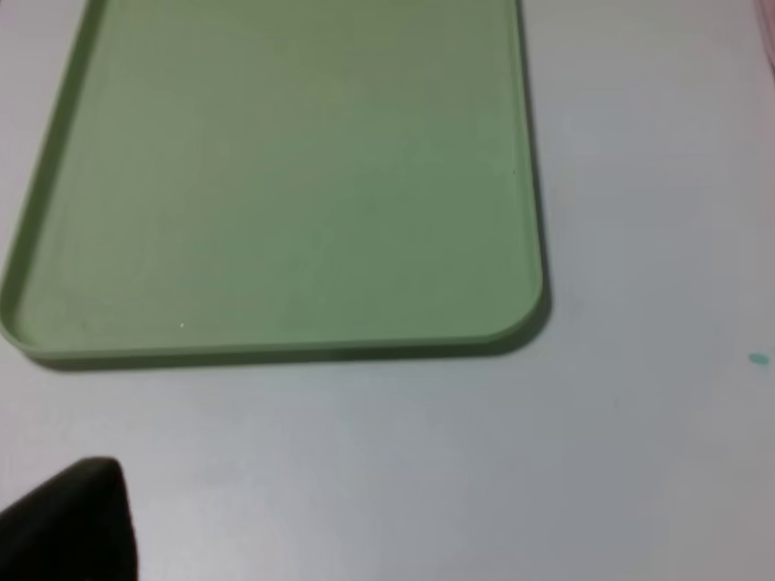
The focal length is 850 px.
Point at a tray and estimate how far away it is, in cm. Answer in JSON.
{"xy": [286, 167], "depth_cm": 44.6}
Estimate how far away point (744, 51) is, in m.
0.486
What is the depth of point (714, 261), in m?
0.409
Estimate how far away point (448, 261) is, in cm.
41.1
